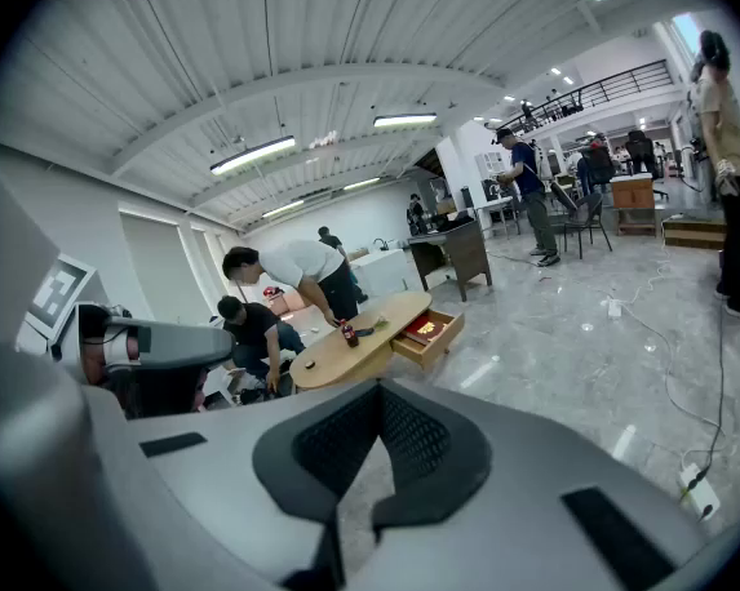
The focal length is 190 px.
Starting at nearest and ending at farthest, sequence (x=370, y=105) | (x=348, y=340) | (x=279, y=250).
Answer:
(x=348, y=340)
(x=279, y=250)
(x=370, y=105)

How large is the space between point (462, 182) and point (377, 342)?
4968mm

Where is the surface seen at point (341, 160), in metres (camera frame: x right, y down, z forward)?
(-0.723, -3.226, 4.084)

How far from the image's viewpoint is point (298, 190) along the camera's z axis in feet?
15.37

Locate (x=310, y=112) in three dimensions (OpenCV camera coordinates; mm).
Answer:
(-866, -2499, 2024)

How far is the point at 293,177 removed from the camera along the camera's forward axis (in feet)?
13.13

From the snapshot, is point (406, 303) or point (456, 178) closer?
point (406, 303)

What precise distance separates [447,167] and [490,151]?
164.2cm

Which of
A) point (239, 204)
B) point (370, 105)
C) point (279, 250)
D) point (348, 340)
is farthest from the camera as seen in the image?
point (239, 204)

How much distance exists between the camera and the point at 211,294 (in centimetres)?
302.2

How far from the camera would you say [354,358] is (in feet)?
3.09

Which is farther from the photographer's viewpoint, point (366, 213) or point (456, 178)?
point (366, 213)

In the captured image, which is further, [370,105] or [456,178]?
[456,178]

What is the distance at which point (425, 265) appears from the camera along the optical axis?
2.50 m

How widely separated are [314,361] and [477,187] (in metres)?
4.65

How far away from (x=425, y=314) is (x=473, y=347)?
1.541 ft

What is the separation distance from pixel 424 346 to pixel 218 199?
4.69 meters

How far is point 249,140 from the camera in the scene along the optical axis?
204.9 centimetres

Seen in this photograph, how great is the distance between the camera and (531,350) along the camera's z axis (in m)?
0.98

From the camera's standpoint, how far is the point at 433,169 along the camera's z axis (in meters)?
5.47

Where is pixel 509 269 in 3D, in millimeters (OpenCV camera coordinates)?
(1757, -324, 2103)

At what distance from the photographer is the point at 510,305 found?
1485mm

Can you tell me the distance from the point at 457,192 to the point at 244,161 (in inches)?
184.22
